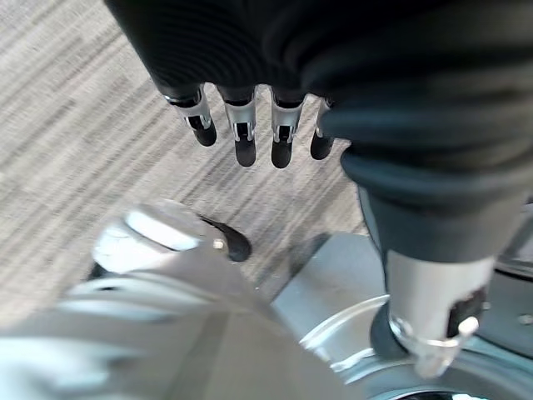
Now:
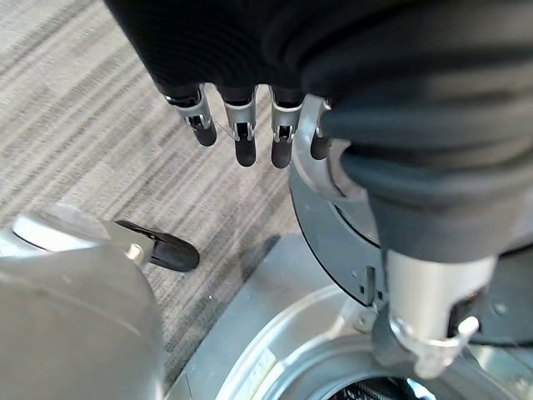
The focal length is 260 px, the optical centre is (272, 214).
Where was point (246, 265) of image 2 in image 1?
[295, 260]
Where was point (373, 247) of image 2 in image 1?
hidden
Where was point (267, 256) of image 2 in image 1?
[317, 253]
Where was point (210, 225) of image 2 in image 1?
[263, 218]
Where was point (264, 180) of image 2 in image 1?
[319, 175]
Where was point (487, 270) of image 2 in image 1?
on the gripper
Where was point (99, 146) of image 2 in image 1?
[169, 136]
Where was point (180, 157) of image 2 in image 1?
hidden
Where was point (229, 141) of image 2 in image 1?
hidden
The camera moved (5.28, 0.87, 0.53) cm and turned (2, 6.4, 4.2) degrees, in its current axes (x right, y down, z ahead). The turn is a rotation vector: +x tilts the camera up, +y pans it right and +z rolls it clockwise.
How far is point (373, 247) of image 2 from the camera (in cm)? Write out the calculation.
Match in image 1: hidden, so can't triangulate
Depth ≈ 29.6 cm
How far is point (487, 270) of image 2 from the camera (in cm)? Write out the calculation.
Match in image 1: it moves with the camera, so can't triangulate
Depth ≈ 6.4 cm
